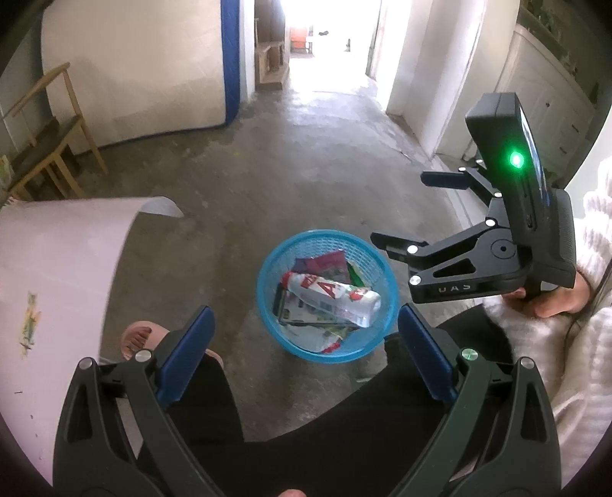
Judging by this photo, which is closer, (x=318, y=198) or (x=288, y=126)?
(x=318, y=198)

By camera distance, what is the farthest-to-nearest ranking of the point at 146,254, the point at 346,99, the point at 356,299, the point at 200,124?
the point at 346,99 > the point at 200,124 > the point at 146,254 > the point at 356,299

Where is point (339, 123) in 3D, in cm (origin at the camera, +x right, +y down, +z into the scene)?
(17.4, -65.0, 114.5)

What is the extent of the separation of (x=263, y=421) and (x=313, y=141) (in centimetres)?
107.9

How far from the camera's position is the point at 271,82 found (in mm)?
1365

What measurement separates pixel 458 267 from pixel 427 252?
0.96 inches

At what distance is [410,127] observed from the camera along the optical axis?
3.902 ft

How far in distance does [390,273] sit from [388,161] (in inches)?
28.49

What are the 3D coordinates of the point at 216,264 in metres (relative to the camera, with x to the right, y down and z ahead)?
(-0.268, 0.061, 0.658)

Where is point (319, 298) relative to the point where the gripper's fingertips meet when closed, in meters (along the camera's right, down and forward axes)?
(0.022, 0.064, 0.285)

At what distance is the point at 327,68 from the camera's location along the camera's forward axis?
183.4cm

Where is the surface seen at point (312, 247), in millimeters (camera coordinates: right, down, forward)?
(12, 8, 489)

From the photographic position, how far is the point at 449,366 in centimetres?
6.5

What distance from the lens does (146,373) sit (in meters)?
0.06

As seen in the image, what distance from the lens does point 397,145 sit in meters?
1.06

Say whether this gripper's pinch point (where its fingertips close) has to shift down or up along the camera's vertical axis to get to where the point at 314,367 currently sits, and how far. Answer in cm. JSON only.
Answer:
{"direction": "down", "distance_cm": 26.8}

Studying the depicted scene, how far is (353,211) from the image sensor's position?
0.79 metres

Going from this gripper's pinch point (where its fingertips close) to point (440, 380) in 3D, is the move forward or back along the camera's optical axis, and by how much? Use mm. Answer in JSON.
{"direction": "back", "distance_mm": 64}

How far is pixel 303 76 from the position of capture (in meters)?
1.62

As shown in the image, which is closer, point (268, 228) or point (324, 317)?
point (324, 317)

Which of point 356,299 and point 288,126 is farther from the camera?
point 288,126

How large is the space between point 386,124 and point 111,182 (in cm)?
153.2

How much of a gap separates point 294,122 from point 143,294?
104.9 centimetres

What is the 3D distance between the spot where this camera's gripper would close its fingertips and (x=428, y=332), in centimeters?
6.9

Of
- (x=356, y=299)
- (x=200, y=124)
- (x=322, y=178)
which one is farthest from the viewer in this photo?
(x=200, y=124)

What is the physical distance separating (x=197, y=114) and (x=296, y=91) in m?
0.75

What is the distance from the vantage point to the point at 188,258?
2.169ft
